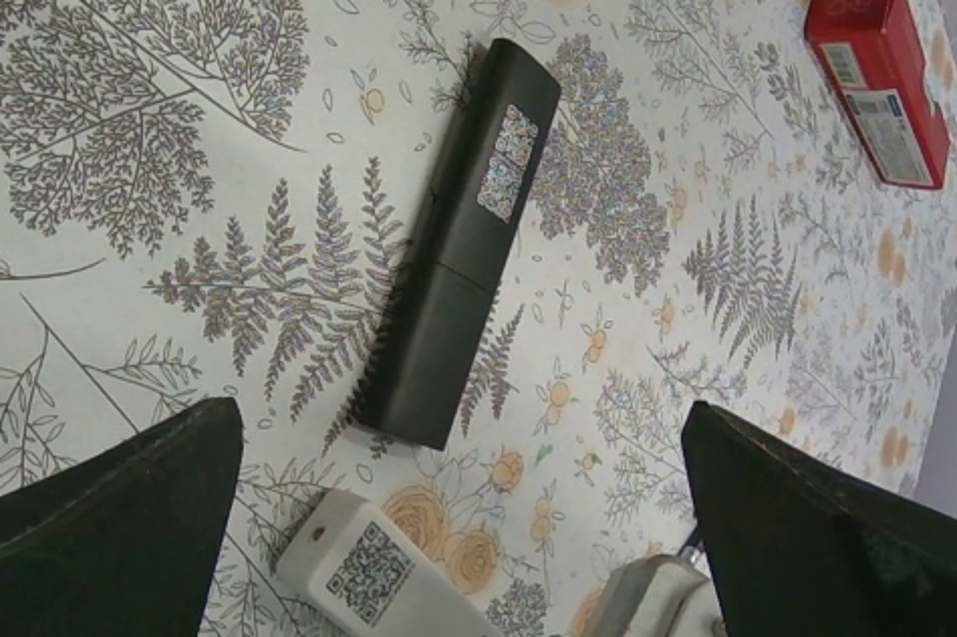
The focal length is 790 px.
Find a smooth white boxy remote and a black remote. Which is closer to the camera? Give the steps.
Smooth white boxy remote: at (353, 563), depth ≈ 24.9 cm
Black remote: at (482, 178), depth ≈ 28.7 cm
Comparison: 24.9 < 28.7
Answer: smooth white boxy remote
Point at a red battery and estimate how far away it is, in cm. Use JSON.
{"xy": [859, 29], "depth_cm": 47.9}
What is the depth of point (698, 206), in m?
0.425
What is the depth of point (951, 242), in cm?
78.3
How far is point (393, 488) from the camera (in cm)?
29.1
